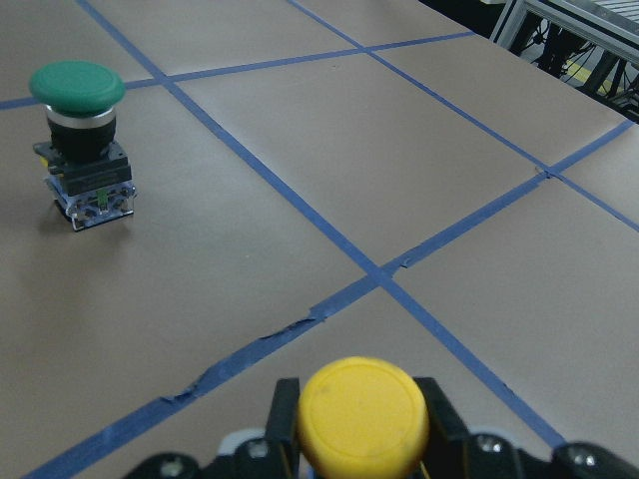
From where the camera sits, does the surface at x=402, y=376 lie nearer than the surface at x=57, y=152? Yep.
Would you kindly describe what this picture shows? A tan surface marked with a grid of blue tape has a green-topped push button standing on it, while a round yellow object sits between the dark gripper parts at the bottom edge.
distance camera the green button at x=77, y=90 199 mm.
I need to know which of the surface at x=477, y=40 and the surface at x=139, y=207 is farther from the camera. The surface at x=477, y=40.
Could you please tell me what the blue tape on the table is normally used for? Tape like this is normally used for marking lines or masking off areas on a surface.
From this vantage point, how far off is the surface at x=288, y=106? 386 mm.
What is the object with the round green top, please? It is a push button with a mushroom-shaped green cap.
